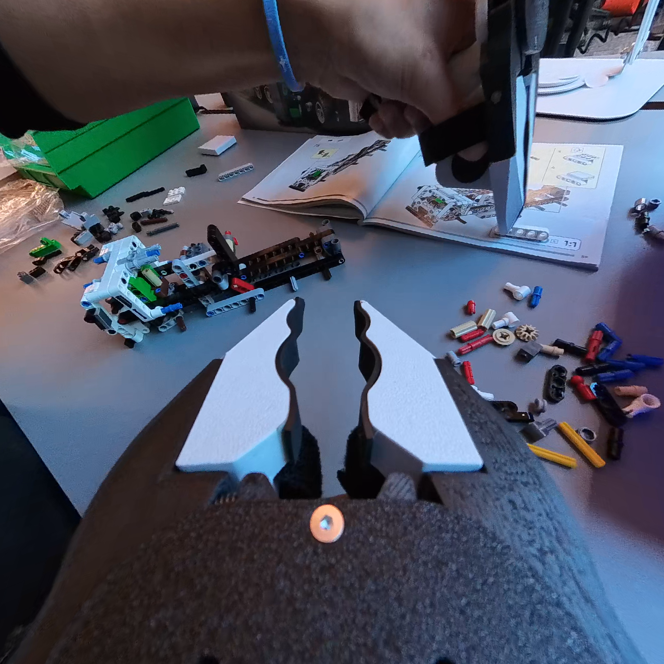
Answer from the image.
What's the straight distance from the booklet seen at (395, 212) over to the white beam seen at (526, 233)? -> 11.6 cm
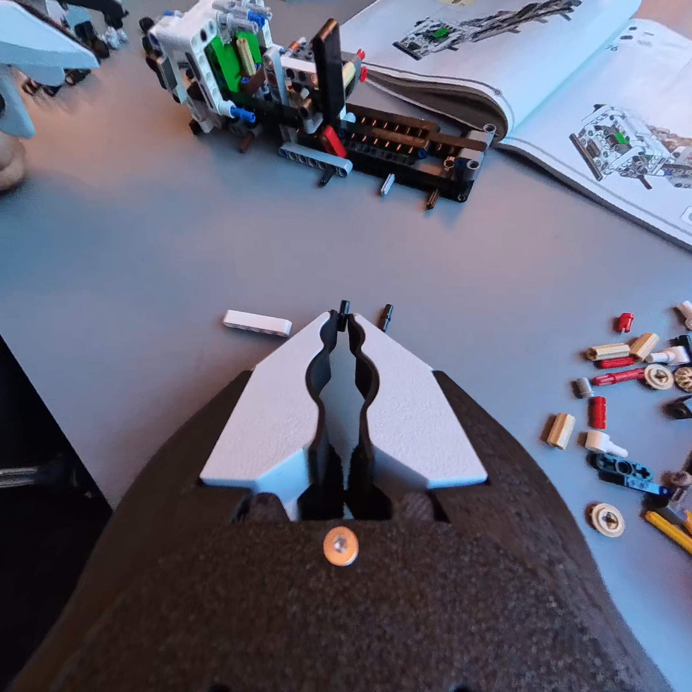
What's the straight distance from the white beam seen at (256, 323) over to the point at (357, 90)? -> 21.1 cm
